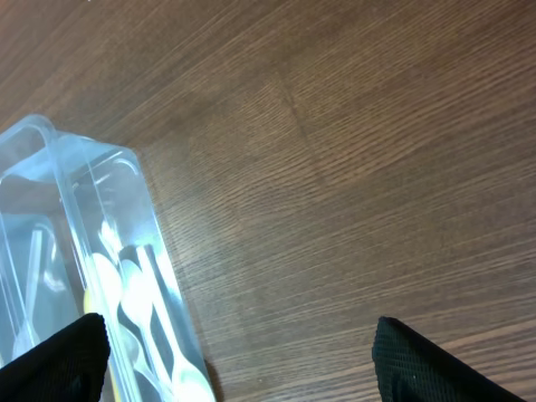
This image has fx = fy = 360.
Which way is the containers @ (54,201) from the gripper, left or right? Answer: left
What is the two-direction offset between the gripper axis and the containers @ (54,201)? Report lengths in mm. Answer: 195 mm left and 86 mm down
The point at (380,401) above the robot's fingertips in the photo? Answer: no
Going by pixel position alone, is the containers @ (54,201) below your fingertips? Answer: no
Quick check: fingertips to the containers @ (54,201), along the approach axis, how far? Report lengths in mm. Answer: roughly 267 mm
